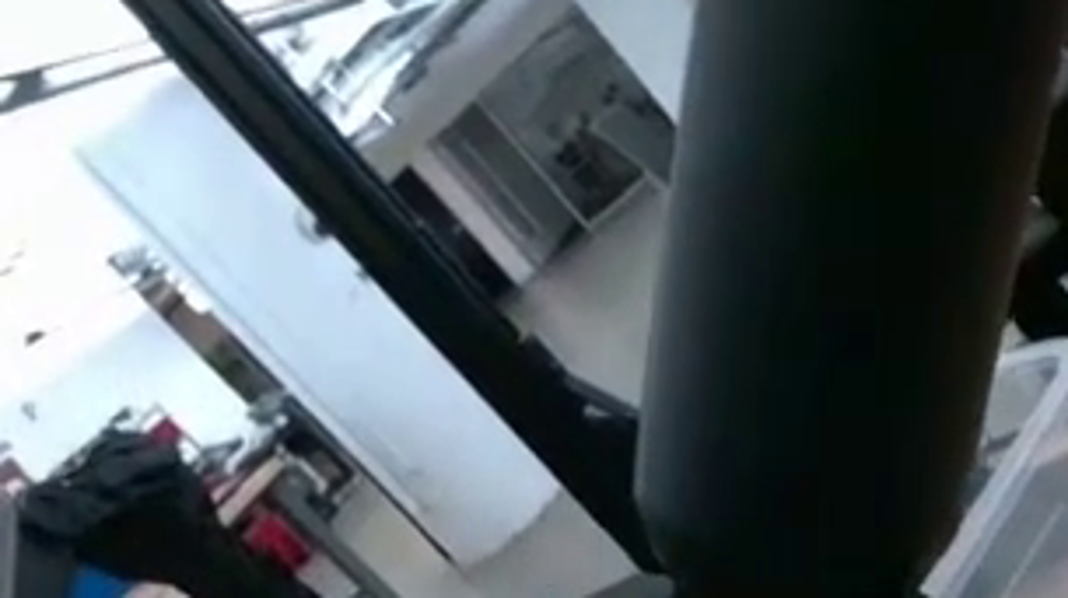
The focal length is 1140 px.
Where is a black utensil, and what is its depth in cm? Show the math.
Pixel: (845, 218)
Edge pixels: (678, 157), (1022, 203)
Size in pixels = sqrt((1022 - 678)^2 + (203 - 157)^2) = 347 px
Physical size: about 2.5 cm
Depth = focal length * physical size / size in pixels = 1140 * 2.5 / 347 = 8.2 cm
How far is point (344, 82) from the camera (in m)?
4.885
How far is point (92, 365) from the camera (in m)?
4.937
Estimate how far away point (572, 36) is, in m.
5.010
